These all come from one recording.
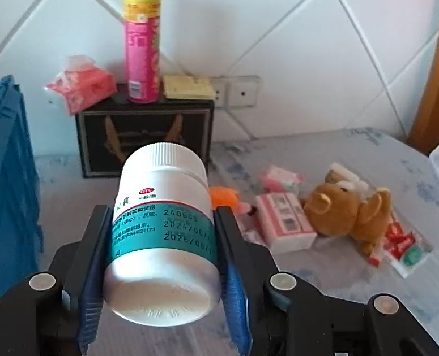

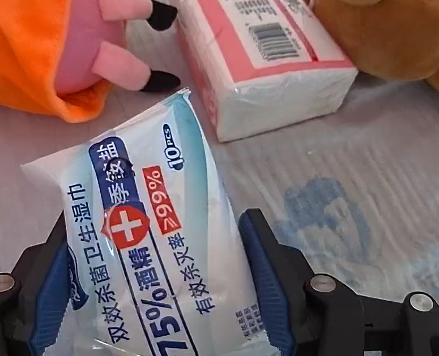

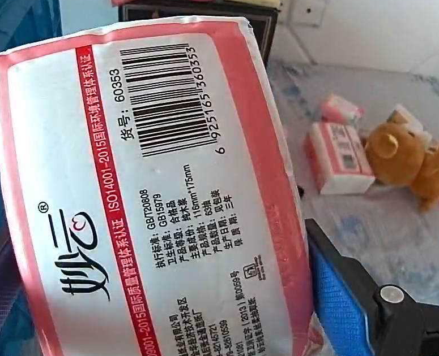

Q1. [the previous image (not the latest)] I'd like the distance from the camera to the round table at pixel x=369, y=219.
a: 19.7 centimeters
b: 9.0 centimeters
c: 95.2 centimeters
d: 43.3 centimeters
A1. a

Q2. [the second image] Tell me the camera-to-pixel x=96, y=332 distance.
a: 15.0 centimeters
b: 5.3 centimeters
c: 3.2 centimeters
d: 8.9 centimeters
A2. d

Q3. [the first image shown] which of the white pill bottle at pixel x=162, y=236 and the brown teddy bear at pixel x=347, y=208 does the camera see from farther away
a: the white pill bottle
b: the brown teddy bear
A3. b

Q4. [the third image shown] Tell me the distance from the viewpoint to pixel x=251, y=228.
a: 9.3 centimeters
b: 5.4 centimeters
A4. a

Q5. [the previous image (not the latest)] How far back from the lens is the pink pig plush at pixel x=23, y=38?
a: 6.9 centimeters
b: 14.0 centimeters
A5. b

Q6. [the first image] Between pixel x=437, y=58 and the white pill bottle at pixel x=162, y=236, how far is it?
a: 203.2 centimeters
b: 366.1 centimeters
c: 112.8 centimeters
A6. c

